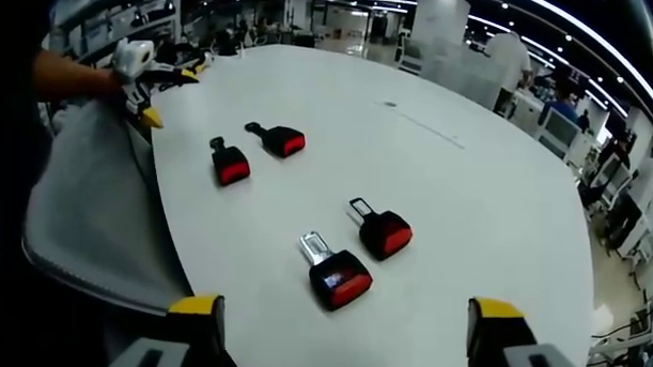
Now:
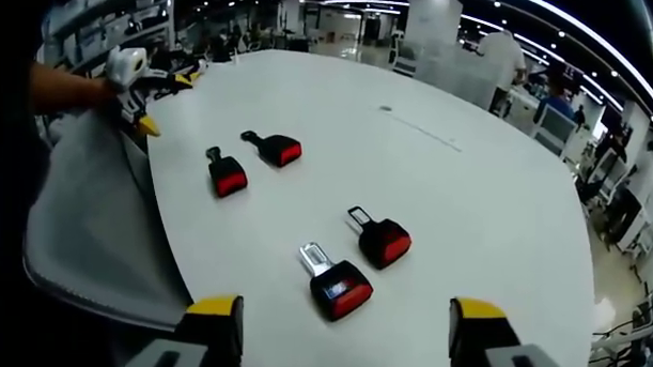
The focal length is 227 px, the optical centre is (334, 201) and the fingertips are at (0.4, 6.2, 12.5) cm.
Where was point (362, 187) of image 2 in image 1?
[365, 179]
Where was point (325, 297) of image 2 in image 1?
[324, 287]
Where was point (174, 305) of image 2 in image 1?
[173, 293]
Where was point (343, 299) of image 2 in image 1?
[342, 288]
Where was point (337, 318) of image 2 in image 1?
[336, 308]
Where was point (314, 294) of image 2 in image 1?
[313, 284]
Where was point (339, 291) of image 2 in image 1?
[338, 281]
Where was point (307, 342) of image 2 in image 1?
[306, 333]
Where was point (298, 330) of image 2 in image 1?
[297, 320]
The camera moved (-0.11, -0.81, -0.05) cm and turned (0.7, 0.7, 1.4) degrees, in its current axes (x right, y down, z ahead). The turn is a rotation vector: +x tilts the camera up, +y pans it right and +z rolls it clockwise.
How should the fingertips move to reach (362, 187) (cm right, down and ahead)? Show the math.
Match in image 1: (365, 179)
Lens distortion: small
With the camera's turn undone = (365, 179) rotated by (-0.7, -0.7, -1.4) degrees = (362, 181)
Parallax in y = 181 − 187 = -6 px, too small to triangulate
Estimated depth ≈ 34.4 cm
Right of the camera = (x − centre x) × depth / focal length = (362 − 334) × 34.4 / 227 = 4.2 cm
Down from the camera = (y − centre y) × depth / focal length = (187 − 201) × 34.4 / 227 = -2.1 cm
Offset = (right, down, depth) − fingertips = (4.2, -2.1, 34.4) − (0.4, 6.2, 12.5) = (3.8, -8.3, 21.9) cm
Between the fingers? no
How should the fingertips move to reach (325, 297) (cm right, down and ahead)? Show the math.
Match in image 1: (324, 287)
Lens distortion: small
With the camera's turn undone = (324, 287) rotated by (-0.7, -0.7, -1.4) degrees = (323, 290)
Parallax in y = 290 − 297 = -7 px, too small to triangulate
Estimated depth ≈ 19.3 cm
Right of the camera ≈ -0.9 cm
Down from the camera ≈ 8.8 cm
Offset = (right, down, depth) − fingertips = (-0.9, 8.8, 19.3) − (0.4, 6.2, 12.5) = (-1.3, 2.6, 6.8) cm
Between the fingers? no
